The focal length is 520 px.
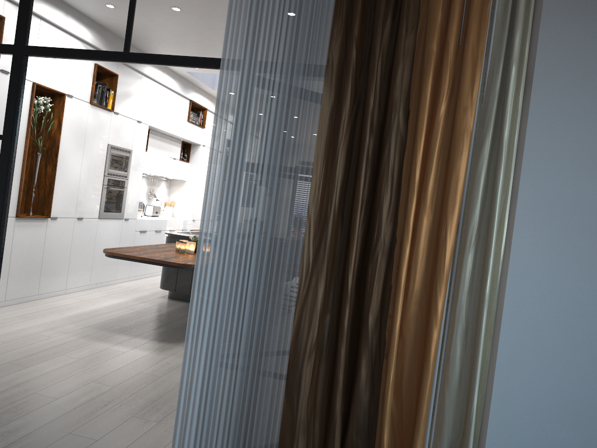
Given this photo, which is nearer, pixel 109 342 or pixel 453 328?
pixel 453 328

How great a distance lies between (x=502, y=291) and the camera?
2.24 metres

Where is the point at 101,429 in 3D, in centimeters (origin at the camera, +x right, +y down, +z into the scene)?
(-115, 128, 301)

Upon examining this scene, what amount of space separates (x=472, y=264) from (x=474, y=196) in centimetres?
28

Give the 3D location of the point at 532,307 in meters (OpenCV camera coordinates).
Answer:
(0.97, 0.40, 2.15)

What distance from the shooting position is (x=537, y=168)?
7.07 feet

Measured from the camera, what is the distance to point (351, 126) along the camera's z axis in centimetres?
220

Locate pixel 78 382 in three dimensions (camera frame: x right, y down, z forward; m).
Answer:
(-1.56, 1.22, 3.66)

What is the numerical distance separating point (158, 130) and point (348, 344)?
22.5 ft

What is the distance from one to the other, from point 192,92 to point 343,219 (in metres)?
7.43

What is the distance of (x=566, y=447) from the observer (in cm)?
210

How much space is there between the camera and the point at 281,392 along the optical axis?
7.57ft

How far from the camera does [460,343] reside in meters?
2.12

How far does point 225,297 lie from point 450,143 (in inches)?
48.0

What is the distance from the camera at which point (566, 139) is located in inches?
84.0

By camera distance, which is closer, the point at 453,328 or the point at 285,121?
the point at 453,328

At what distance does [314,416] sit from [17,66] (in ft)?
8.24

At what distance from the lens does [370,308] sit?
2.16m

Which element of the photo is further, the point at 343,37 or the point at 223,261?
the point at 223,261

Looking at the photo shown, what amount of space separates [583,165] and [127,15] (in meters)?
2.39

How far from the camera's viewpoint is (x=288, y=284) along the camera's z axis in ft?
7.68
